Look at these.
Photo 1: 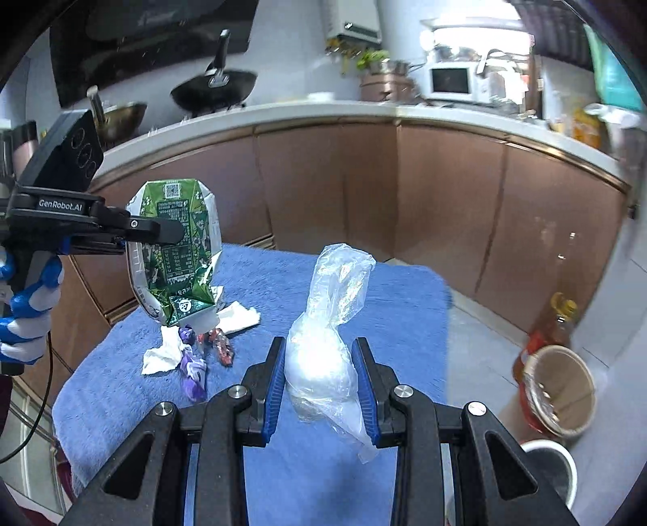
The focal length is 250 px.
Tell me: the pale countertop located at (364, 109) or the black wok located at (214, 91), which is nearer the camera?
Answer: black wok
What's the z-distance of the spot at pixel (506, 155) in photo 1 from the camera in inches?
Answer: 20.8
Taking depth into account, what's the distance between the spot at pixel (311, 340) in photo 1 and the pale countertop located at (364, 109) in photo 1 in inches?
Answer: 33.3
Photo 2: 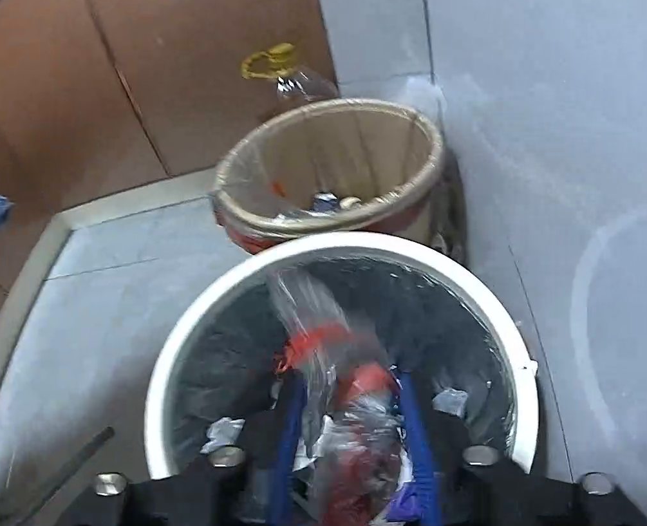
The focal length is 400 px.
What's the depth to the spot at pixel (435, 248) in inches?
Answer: 18.2
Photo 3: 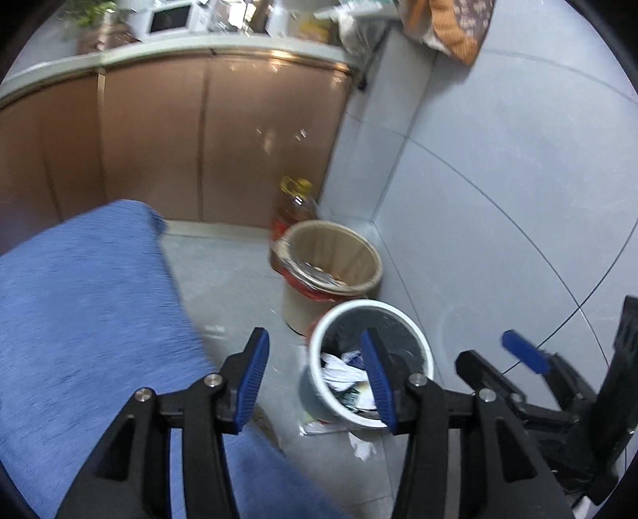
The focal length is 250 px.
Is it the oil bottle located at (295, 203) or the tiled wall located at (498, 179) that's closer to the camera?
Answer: tiled wall
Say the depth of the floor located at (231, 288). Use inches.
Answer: 31.5
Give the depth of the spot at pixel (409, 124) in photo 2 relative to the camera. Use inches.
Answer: 19.0
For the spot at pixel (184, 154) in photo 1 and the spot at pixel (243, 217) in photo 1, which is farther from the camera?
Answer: spot at pixel (243, 217) in photo 1
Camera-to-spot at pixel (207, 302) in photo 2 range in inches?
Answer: 10.8
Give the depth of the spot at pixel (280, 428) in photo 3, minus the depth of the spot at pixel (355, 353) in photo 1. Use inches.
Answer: 16.3
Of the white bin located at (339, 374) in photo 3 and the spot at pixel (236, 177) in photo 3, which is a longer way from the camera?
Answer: spot at pixel (236, 177) in photo 3
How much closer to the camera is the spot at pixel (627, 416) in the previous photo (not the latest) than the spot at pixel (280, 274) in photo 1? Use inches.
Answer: 13.9
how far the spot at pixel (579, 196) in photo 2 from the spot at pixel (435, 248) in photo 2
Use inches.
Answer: 12.3
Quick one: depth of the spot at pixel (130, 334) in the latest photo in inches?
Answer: 6.7
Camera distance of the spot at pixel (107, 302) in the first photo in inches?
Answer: 18.8
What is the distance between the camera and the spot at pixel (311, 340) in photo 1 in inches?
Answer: 4.0
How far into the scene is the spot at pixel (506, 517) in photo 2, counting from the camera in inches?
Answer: 2.1
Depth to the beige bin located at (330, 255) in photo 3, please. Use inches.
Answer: 30.7
